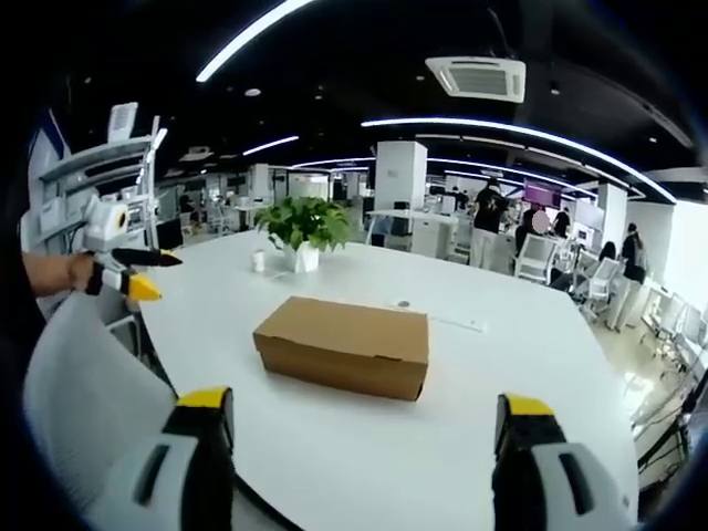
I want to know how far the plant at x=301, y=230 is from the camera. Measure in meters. 0.82 metres
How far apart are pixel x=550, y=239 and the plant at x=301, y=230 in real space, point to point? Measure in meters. 2.59 metres
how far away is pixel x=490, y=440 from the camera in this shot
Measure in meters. 0.26 metres
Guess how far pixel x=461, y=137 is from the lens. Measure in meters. 4.26 metres
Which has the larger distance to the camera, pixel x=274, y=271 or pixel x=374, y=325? pixel x=274, y=271
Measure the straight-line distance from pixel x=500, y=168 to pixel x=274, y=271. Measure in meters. 6.72 metres
